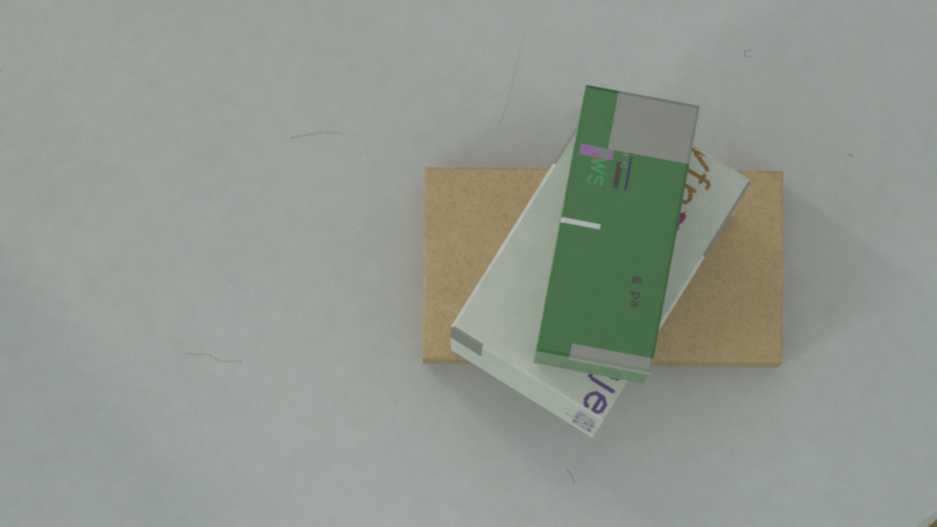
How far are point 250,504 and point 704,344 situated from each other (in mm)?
139

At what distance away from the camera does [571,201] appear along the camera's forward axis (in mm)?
911

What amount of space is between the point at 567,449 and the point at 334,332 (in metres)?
0.075

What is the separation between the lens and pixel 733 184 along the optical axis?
95.2 cm

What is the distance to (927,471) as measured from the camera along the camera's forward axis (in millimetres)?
1037

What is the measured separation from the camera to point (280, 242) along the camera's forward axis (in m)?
1.043

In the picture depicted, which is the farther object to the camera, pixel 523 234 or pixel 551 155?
pixel 551 155

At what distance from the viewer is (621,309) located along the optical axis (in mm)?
908

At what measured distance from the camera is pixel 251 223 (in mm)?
1044

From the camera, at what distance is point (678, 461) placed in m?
1.037

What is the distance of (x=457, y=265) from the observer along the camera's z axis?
1.023 metres

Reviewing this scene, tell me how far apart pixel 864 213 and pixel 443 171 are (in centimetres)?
12.4

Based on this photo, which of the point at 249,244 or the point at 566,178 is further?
the point at 249,244

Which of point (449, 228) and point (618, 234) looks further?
point (449, 228)

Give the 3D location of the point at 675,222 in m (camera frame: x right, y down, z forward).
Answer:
(0.052, -0.010, 0.910)

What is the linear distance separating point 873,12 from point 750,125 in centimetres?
4.9

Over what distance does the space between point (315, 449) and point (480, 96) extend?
0.372ft

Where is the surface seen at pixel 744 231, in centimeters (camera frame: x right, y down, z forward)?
(7.9, -0.9, 102.4)

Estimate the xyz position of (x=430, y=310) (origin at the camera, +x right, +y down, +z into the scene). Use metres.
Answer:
(-0.011, 0.013, 1.021)

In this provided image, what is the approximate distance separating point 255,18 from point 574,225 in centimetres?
17.7

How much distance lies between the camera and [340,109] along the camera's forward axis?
3.437 feet
